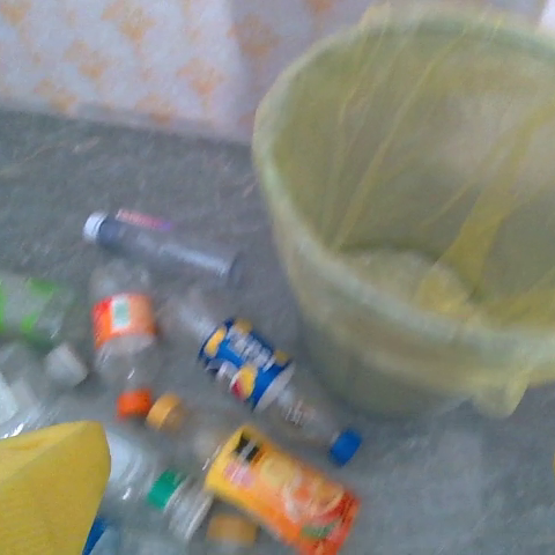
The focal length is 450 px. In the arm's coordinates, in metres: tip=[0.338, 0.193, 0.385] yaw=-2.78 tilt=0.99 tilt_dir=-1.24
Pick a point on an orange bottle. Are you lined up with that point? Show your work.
Orange bottle: at (287, 491)
Going straight down, the gripper lands at: (316, 513)
Gap right in the image ≈ -0.024 m
Gap up in the image ≈ 0.016 m
Image right, in the arm's axes = (cos(yaw), sin(yaw)) = (cos(-2.78), sin(-2.78)) = (-0.935, -0.354)
Image up, in the arm's axes = (-sin(yaw), cos(yaw)) = (0.354, -0.935)
Move = gap right × image right + gap up × image up = -0.024 × (-0.935, -0.354) + 0.016 × (0.354, -0.935) = (0.028, -0.006) m
Target = tip + move = (0.338, 0.193) + (0.028, -0.006) = (0.366, 0.187) m
Distance to move = √(0.028² + (-0.006)²) = 0.029 m
Lined up (within 0.02 m)? 0.029 ≥ 0.02, so no
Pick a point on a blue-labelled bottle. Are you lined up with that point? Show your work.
Blue-labelled bottle: at (249, 368)
Going straight down, the gripper lands at: (316, 513)
Gap right in the image ≈ -0.064 m
Gap up in the image ≈ 0.118 m
Image right, in the arm's axes = (cos(yaw), sin(yaw)) = (cos(-2.78), sin(-2.78)) = (-0.935, -0.354)
Image up, in the arm's axes = (-sin(yaw), cos(yaw)) = (0.354, -0.935)
Move = gap right × image right + gap up × image up = -0.064 × (-0.935, -0.354) + 0.118 × (0.354, -0.935) = (0.102, -0.088) m
Target = tip + move = (0.338, 0.193) + (0.102, -0.088) = (0.440, 0.105) m
Distance to move = √(0.102² + (-0.088)²) = 0.135 m
Lined up (within 0.02 m)? 0.135 ≥ 0.02, so no
